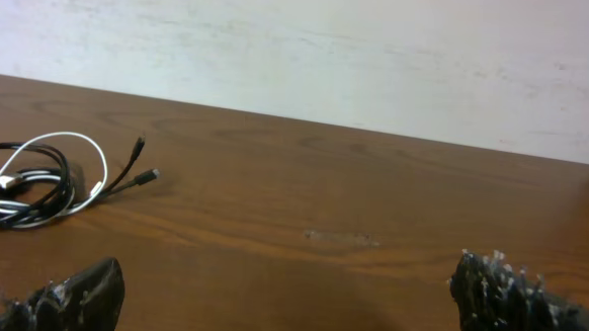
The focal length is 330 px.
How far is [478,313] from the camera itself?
82 millimetres

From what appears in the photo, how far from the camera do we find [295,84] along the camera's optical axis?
22.84 inches

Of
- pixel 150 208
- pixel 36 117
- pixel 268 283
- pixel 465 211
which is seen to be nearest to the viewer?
pixel 268 283

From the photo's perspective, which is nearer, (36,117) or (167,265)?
(167,265)

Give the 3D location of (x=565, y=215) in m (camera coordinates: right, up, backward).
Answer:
(0.373, -0.068, -0.461)

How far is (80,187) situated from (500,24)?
63.2cm

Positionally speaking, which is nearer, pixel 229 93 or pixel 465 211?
pixel 465 211

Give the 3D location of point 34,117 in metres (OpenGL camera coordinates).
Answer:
(-0.392, 0.072, -0.478)

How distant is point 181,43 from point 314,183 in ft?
1.114

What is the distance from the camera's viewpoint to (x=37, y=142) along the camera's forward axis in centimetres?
42.4

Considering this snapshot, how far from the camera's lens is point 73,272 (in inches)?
10.55

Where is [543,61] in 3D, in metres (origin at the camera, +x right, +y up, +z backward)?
(0.402, 0.168, -0.542)

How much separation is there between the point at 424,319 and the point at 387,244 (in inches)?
3.51

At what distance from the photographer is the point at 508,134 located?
0.607 meters

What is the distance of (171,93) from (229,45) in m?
0.145

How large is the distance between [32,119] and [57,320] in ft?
1.758

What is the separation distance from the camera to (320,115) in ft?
1.993

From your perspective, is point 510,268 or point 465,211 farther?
point 465,211

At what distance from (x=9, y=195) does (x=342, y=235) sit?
1.164 feet

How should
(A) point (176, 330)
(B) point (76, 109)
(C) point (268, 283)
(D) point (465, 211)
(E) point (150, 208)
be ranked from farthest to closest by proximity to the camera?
(B) point (76, 109) → (D) point (465, 211) → (E) point (150, 208) → (C) point (268, 283) → (A) point (176, 330)

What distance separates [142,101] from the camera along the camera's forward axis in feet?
1.909

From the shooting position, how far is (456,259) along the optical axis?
0.352 metres

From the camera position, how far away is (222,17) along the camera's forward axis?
1.744 ft
